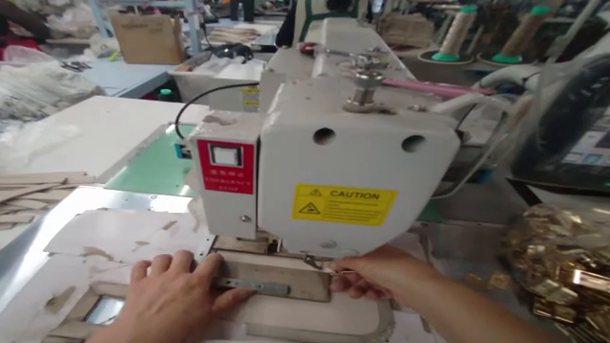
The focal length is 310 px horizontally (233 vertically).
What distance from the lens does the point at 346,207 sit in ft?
0.69

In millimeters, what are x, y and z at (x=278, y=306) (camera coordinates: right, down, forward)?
(-27, 190, 297)

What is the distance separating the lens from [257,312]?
288 millimetres

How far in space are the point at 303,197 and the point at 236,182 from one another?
48 mm

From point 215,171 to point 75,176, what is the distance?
1.605 ft

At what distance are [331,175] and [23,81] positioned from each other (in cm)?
111.4

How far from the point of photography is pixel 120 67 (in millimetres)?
1572

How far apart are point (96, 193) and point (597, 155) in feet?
2.04

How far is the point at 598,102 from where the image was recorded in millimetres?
292

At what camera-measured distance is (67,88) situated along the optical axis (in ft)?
3.11

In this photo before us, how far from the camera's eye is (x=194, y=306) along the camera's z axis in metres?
0.24

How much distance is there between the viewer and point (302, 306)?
0.30 metres

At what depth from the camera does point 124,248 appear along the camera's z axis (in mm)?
347

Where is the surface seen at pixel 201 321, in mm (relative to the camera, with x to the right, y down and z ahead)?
(-91, 177, 236)

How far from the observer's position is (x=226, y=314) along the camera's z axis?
27.5 centimetres

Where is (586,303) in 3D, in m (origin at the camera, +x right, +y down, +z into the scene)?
(0.298, 0.192, 0.350)
